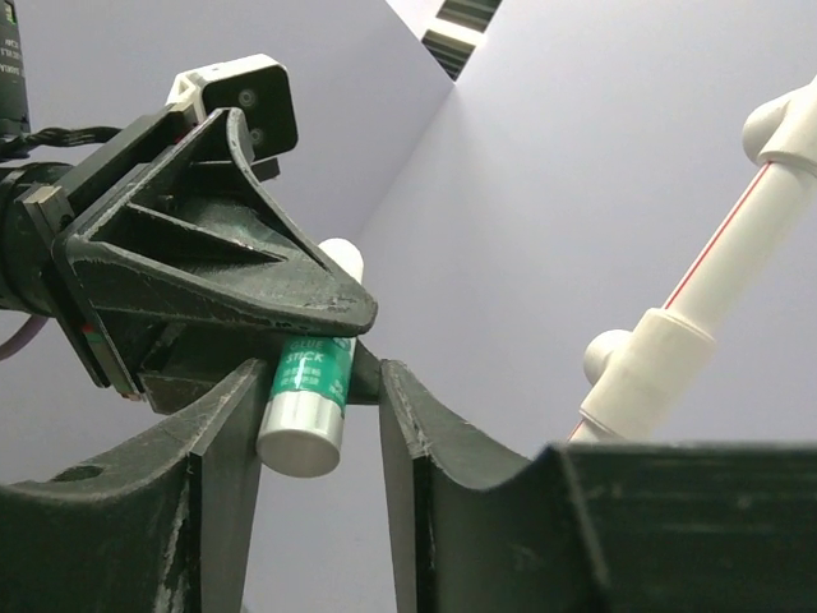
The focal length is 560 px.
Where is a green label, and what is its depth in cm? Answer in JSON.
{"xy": [314, 363], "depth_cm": 13.7}
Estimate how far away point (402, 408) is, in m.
0.106
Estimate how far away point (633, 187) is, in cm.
69.9
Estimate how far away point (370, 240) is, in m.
0.939
